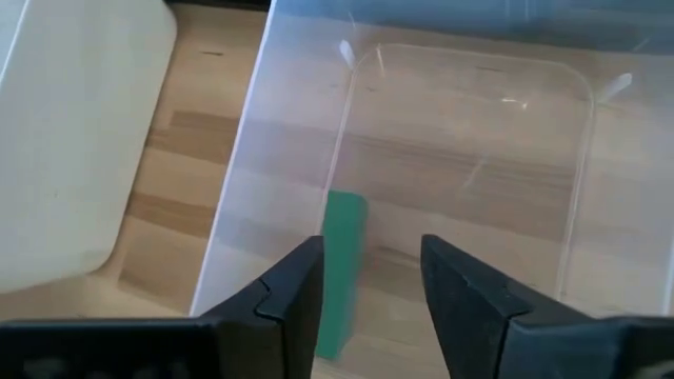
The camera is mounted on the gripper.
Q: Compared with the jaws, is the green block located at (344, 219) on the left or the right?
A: left
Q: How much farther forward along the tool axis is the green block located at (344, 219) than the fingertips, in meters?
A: ~0.05 m
